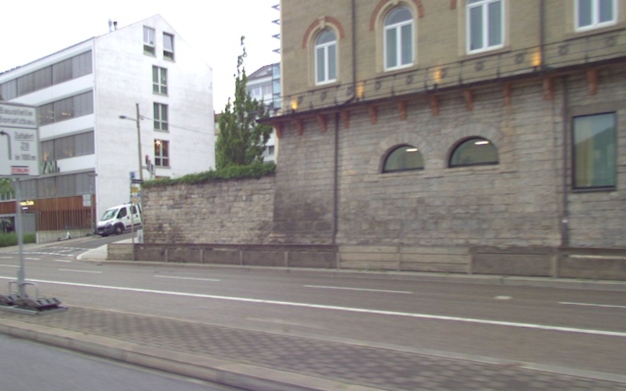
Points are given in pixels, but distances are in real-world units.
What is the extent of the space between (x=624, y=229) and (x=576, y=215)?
4.29 ft

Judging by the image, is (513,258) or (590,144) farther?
(590,144)

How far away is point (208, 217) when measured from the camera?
89.4ft

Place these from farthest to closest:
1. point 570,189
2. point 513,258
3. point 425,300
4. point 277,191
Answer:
point 277,191, point 570,189, point 513,258, point 425,300

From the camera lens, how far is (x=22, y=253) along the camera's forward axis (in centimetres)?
3040

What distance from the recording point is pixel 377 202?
21959mm

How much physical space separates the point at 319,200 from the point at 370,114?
3.90m

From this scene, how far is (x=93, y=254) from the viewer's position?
26751 mm

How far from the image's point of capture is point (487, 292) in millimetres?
12398

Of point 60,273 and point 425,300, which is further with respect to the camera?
point 60,273

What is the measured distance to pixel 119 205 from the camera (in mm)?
40713

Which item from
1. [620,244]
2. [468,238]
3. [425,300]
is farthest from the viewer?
[468,238]

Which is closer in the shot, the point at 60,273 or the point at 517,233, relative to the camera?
the point at 60,273

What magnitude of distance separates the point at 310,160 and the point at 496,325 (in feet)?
53.5

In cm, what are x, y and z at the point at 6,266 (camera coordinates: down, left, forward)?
(272, 1220, 2069)

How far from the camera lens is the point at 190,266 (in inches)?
832

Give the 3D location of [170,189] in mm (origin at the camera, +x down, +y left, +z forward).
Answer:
(-351, 7637, 29057)

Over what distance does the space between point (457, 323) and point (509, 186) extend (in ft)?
39.8

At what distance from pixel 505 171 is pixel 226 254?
33.6 feet

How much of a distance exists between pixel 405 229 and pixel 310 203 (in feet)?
14.4

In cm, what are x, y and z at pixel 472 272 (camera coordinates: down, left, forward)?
(208, -432, 1603)

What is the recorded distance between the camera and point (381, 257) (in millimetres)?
17753

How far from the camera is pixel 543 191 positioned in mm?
18815
